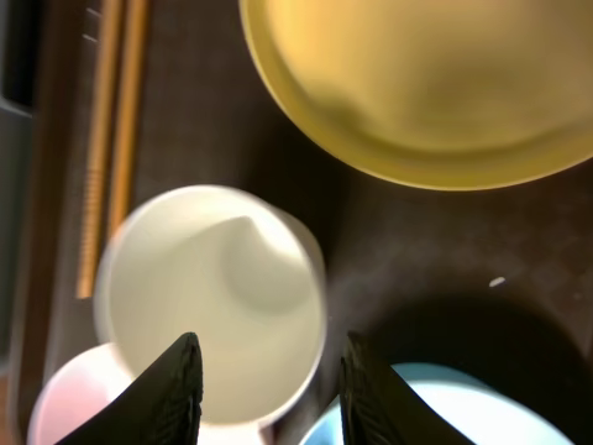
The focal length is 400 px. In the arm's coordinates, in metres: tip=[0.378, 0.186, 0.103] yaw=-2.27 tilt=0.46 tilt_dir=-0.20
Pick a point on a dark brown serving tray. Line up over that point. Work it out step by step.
Dark brown serving tray: at (554, 334)
Going straight down, the gripper lands at: (315, 288)
Error right in the picture ≈ 0.104 m
Error up in the picture ≈ -0.015 m
Picture right, in the arm's axes = (cos(yaw), sin(yaw)) = (cos(-2.27), sin(-2.27)) = (-0.644, -0.765)
Picture up, in the arm's axes = (-sin(yaw), cos(yaw)) = (0.765, -0.644)
Move = error right × picture right + error up × picture up = 0.104 × (-0.644, -0.765) + (-0.015) × (0.765, -0.644) = (-0.078, -0.070) m
Target = tip + move = (0.378, 0.186) + (-0.078, -0.070) = (0.300, 0.116) m
Distance to move = √((-0.078)² + (-0.070)²) = 0.105 m
Lined up before moving (within 0.02 m)? 0.105 ≥ 0.02, so no
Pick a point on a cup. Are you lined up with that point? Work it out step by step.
Cup: at (213, 265)
Going straight down, the gripper lands at: (315, 288)
Error right in the picture ≈ -0.047 m
Error up in the picture ≈ 0.011 m
Picture right, in the arm's axes = (cos(yaw), sin(yaw)) = (cos(-2.27), sin(-2.27)) = (-0.644, -0.765)
Picture up, in the arm's axes = (-sin(yaw), cos(yaw)) = (0.765, -0.644)
Move = error right × picture right + error up × picture up = -0.047 × (-0.644, -0.765) + 0.011 × (0.765, -0.644) = (0.039, 0.029) m
Target = tip + move = (0.378, 0.186) + (0.039, 0.029) = (0.417, 0.215) m
Distance to move = √(0.039² + 0.029²) = 0.049 m
Lined up (within 0.02 m)? 0.049 ≥ 0.02, so no
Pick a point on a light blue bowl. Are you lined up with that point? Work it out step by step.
Light blue bowl: at (496, 420)
Going straight down, the gripper lands at: (315, 288)
Error right in the picture ≈ 0.071 m
Error up in the picture ≈ -0.041 m
Picture right, in the arm's axes = (cos(yaw), sin(yaw)) = (cos(-2.27), sin(-2.27)) = (-0.644, -0.765)
Picture up, in the arm's axes = (-sin(yaw), cos(yaw)) = (0.765, -0.644)
Move = error right × picture right + error up × picture up = 0.071 × (-0.644, -0.765) + (-0.041) × (0.765, -0.644) = (-0.077, -0.028) m
Target = tip + move = (0.378, 0.186) + (-0.077, -0.028) = (0.301, 0.158) m
Distance to move = √((-0.077)² + (-0.028)²) = 0.082 m
Lined up (within 0.02 m)? 0.082 ≥ 0.02, so no
